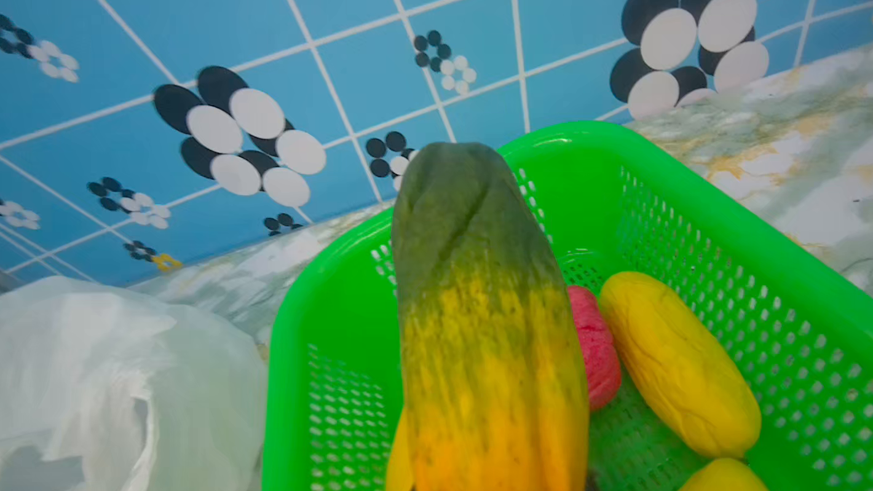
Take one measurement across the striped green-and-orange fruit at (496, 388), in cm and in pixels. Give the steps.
Physical size ≈ 3.3 cm
Endpoints: (404, 394), (585, 384)
Apparent size = √((585 − 404)² + (394 − 384)²) = 181 px
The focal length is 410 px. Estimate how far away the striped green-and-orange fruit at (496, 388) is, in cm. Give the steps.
Distance from the camera = focal length × physical size ÷ apparent size = 410 × 3.3 ÷ 181 = 7.5 cm
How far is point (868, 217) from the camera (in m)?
0.29
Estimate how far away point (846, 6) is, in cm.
40.1
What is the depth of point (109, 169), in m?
0.49
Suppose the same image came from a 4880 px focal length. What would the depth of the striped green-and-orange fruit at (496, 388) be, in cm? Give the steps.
Distance from the camera = focal length × physical size ÷ apparent size = 4880 × 3.3 ÷ 181 = 89.0 cm
